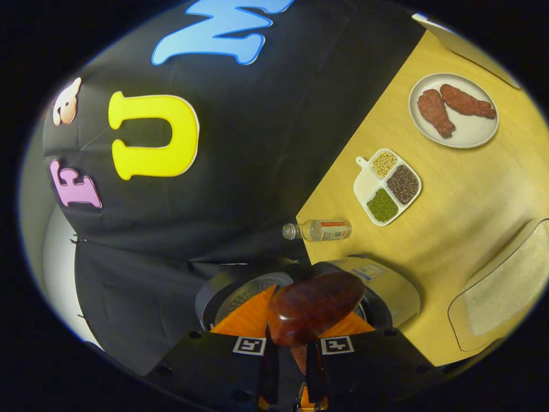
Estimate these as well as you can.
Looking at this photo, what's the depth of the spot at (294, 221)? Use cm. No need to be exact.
80 cm
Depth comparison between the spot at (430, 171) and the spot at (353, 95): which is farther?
the spot at (353, 95)
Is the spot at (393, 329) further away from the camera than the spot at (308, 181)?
no
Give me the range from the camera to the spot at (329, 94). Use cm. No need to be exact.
39 cm
